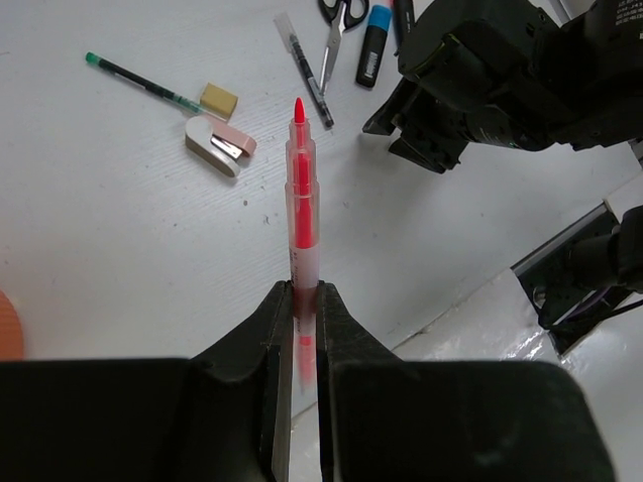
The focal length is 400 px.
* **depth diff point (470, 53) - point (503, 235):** -24.9 cm
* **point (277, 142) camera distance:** 42.0 cm
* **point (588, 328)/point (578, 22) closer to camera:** point (578, 22)
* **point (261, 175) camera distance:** 40.8 cm
